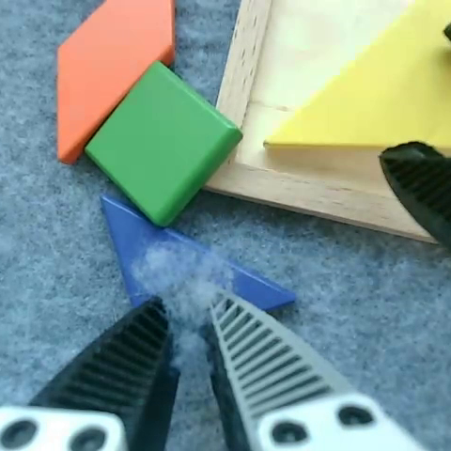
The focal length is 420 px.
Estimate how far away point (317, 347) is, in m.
0.127
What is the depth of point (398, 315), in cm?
12.8
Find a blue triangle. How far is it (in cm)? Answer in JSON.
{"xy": [154, 254], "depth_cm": 12.3}
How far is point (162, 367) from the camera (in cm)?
9.6
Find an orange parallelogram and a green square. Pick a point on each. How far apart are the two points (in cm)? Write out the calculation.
Orange parallelogram: at (112, 66), depth ≈ 12.7 cm
Green square: at (163, 141), depth ≈ 11.9 cm
Gap across the image ≈ 2.9 cm
Depth gap = 12.7 - 11.9 = 0.8 cm
Total distance = sqrt(gap across the image^2 + depth gap^2) = sqrt(2.9^2 + 0.8^2) = 3.0 cm
